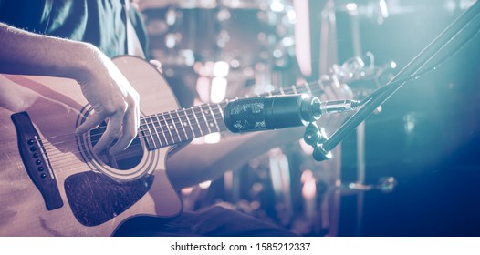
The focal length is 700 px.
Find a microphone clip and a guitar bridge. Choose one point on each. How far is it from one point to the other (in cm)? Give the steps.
Microphone clip: at (317, 141), depth ~ 107.3 cm
Guitar bridge: at (36, 160), depth ~ 116.4 cm
Gap in the image plane ~ 45.9 cm
Depth gap = 116.4 - 107.3 = 9.1 cm
Distance = sqrt(gap in the image plane**2 + depth gap**2) = sqrt(45.9**2 + 9.1**2) = 46.8 cm
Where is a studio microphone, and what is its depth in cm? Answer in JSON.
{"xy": [279, 112], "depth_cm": 102.7}
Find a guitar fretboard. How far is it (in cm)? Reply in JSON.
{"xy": [202, 119], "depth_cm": 133.1}
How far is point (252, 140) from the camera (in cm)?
146.3
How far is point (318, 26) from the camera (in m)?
1.516
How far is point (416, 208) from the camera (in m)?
1.418
